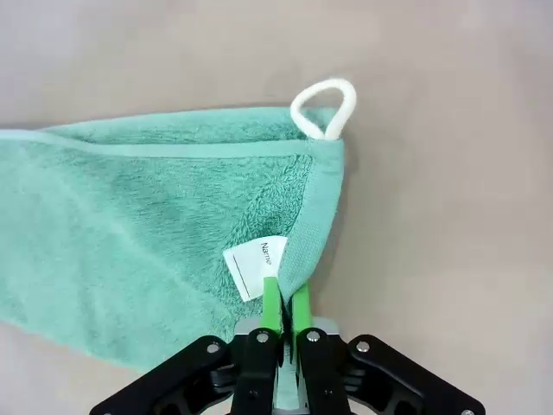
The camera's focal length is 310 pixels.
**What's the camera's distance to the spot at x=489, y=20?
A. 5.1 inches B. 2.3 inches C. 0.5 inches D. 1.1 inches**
A. 5.1 inches

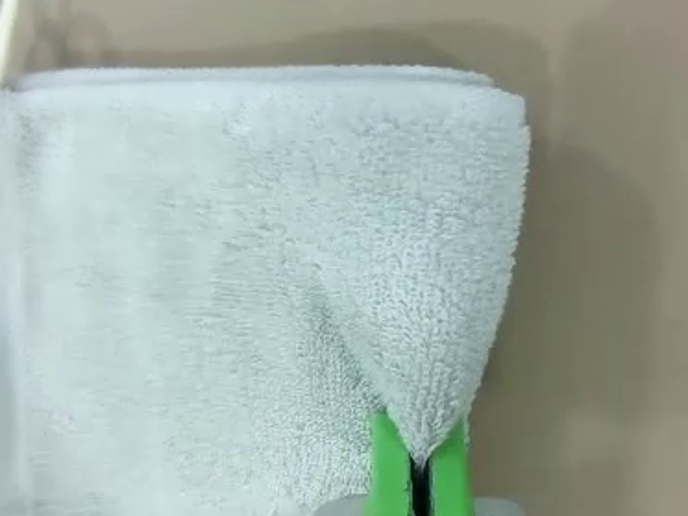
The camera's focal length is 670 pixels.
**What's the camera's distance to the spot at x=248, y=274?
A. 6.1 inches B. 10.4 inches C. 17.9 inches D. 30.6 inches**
A. 6.1 inches

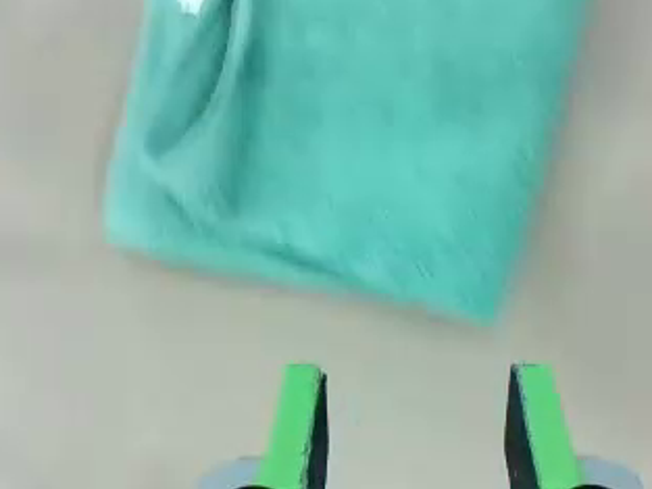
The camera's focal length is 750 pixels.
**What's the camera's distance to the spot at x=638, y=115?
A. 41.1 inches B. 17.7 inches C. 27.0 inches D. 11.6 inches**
D. 11.6 inches

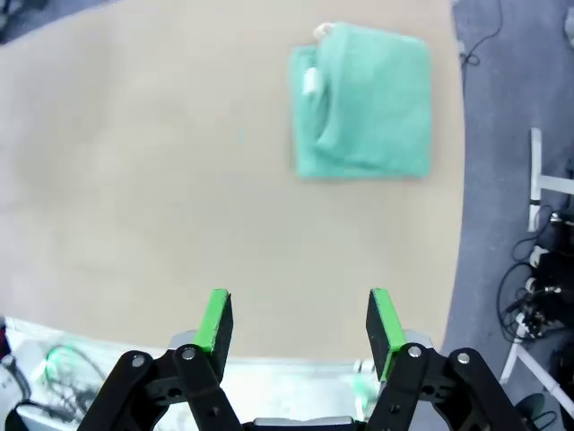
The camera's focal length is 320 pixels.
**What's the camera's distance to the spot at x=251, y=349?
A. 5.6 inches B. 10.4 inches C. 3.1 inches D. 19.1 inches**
D. 19.1 inches

